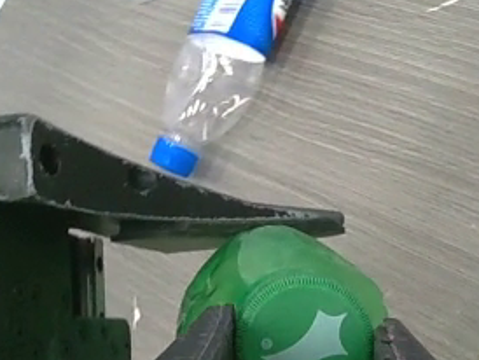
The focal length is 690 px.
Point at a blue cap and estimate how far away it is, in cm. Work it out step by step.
Pixel: (175, 158)
Edge pixels: (152, 147), (193, 167)
Span in pixels = sqrt((193 - 152)^2 + (167 - 147)^2) = 46 px
True span ≈ 3.0 cm
Depth = focal length * true span / span in pixels = 690 * 3.0 / 46 = 45.0 cm
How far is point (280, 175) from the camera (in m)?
0.452
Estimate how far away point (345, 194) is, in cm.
42.7
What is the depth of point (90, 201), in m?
0.175
